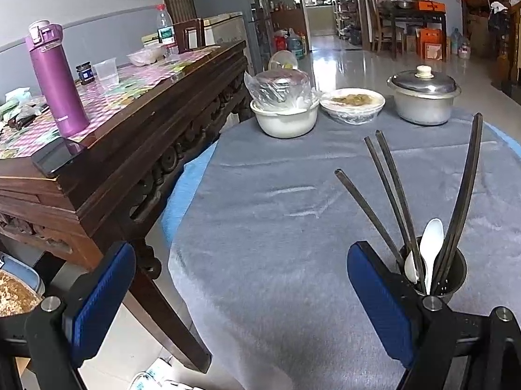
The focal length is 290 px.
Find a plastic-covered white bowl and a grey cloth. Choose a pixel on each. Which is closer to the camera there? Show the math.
Plastic-covered white bowl: pixel (287, 124), depth ≈ 69.4 cm
Grey cloth: pixel (267, 232), depth ≈ 46.2 cm
Depths: 46.2 < 69.4
Closer to the camera: grey cloth
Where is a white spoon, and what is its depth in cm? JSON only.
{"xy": [431, 242], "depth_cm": 24.8}
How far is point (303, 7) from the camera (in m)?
4.194
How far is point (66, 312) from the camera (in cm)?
6.9
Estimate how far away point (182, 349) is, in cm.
62.1
